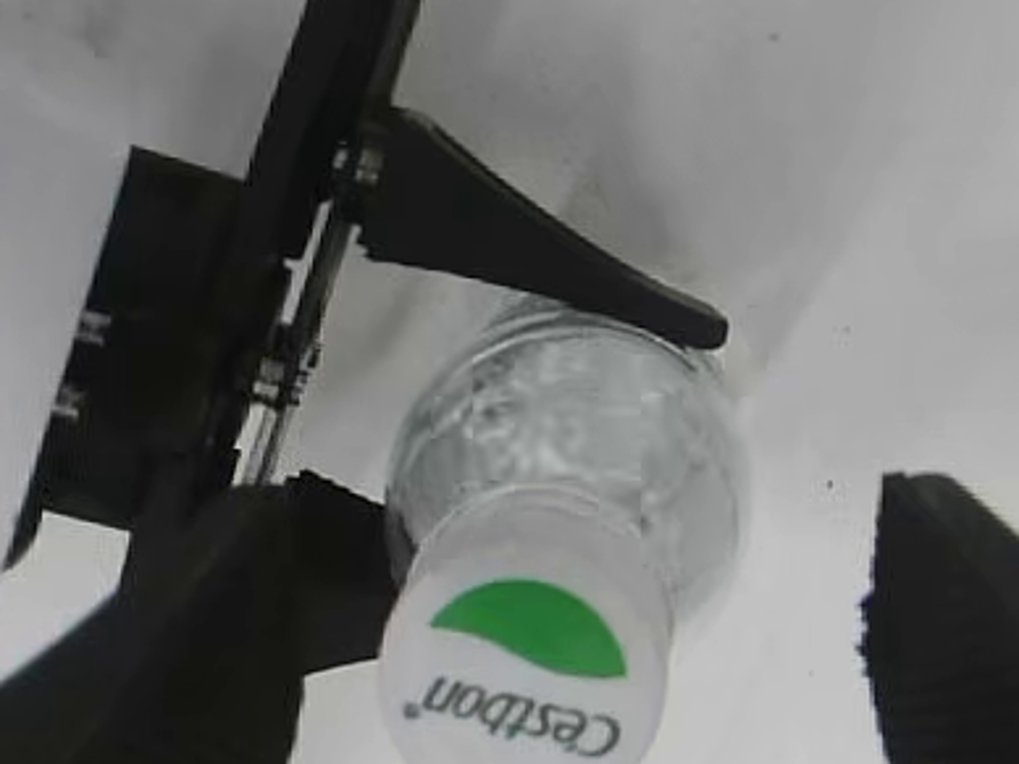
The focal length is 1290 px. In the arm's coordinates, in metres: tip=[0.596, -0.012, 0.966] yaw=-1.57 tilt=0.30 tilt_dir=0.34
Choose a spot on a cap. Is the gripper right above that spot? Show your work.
Cap: at (526, 660)
Spot straight below the gripper: (608, 511)
Gap right in the picture ~ -0.007 m
Gap up in the picture ~ -0.013 m
Picture right, in the arm's axes = (cos(yaw), sin(yaw)) = (cos(-1.57), sin(-1.57)) = (0.001, -1.000)
Picture up, in the arm's axes = (-sin(yaw), cos(yaw)) = (1.000, 0.001)
Move = gap right * picture right + gap up * picture up = -0.007 * (0.001, -1.000) + (-0.013) * (1.000, 0.001) = (-0.013, 0.007) m
New position = tip + move = (0.596, -0.012) + (-0.013, 0.007) = (0.583, -0.005) m
Distance to move = sqrt((-0.013)**2 + 0.007**2) = 0.015 m
Lined up (within 0.02 m)? 0.015 < 0.02, so yes
